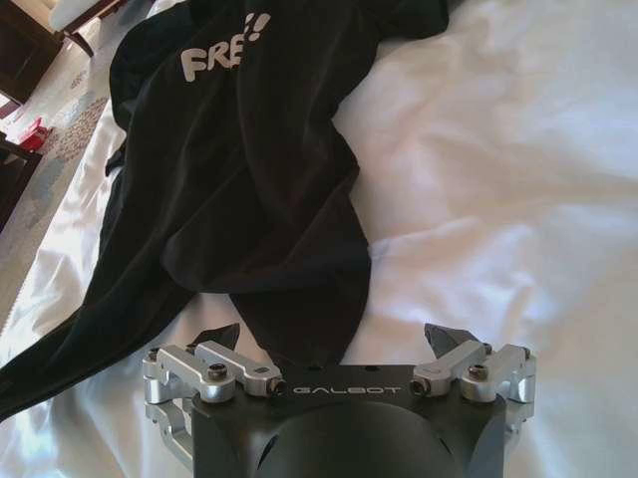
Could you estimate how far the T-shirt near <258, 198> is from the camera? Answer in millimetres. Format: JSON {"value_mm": 351}
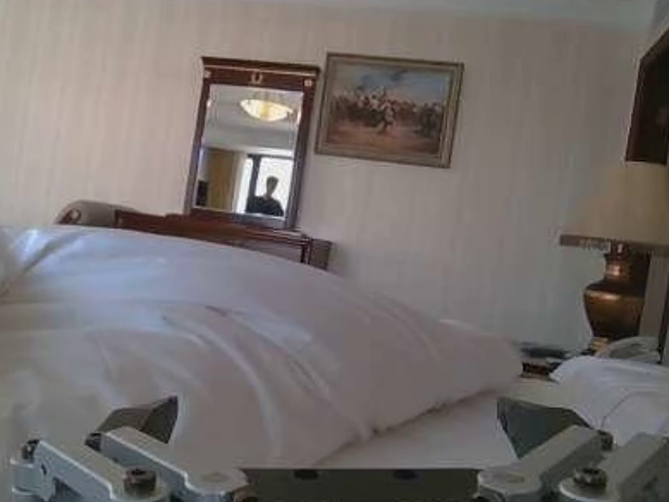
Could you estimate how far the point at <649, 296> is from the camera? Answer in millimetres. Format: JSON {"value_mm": 2738}
